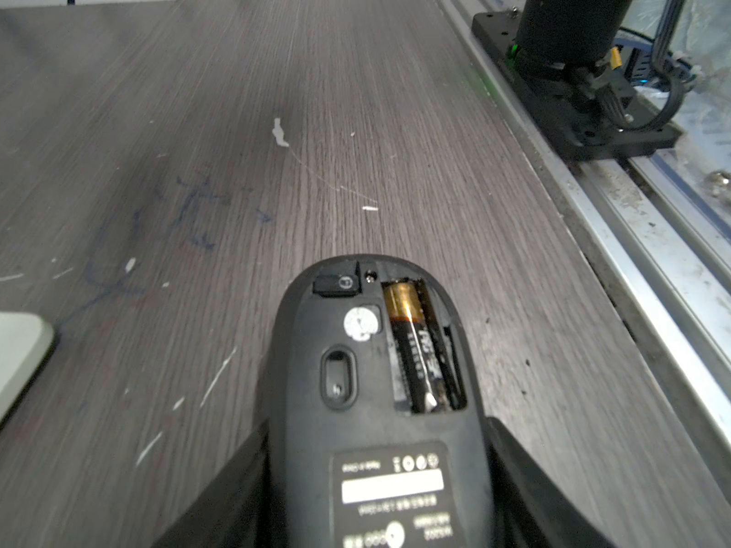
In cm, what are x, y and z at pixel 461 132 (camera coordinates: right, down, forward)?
(6.3, -8.7, 19.5)

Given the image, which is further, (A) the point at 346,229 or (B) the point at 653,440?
(A) the point at 346,229

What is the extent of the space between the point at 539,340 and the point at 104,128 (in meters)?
0.284

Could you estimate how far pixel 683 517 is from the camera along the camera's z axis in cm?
8.8

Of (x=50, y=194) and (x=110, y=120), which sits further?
(x=110, y=120)

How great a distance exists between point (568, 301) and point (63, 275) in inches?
8.71

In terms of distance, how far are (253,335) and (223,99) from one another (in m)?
0.186

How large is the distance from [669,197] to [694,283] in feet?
0.173

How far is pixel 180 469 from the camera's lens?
0.324 feet

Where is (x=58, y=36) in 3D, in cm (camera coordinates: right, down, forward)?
(-30.5, -22.1, 30.5)

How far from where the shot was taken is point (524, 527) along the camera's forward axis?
67mm

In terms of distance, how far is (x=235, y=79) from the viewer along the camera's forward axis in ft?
0.796

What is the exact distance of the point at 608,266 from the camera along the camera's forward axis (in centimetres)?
13.5

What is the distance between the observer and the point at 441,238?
0.147 m

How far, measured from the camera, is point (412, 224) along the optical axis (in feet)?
0.499

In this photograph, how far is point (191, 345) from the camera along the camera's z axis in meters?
0.121

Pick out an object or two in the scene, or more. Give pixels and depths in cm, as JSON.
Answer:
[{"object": "black mouse", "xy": [373, 371], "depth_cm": 8.1}]

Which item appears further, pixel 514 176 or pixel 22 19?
pixel 22 19
